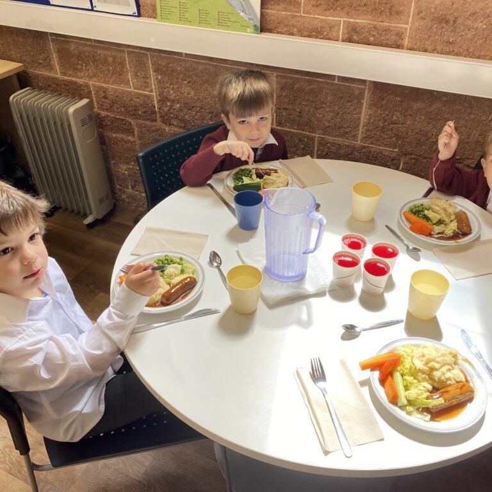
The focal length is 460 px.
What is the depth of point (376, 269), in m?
1.184
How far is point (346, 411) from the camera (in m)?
0.918
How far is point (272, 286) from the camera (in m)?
1.207
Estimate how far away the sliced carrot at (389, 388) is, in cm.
93.1
